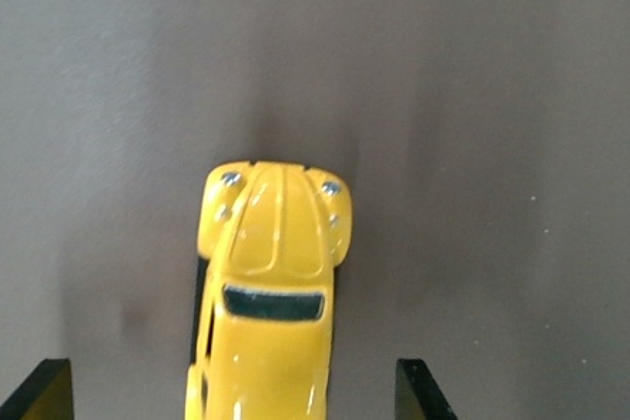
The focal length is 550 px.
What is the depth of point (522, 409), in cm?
20.4
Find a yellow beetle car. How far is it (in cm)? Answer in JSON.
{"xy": [275, 219], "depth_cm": 16.6}
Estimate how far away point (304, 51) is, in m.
0.18
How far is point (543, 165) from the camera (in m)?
0.19
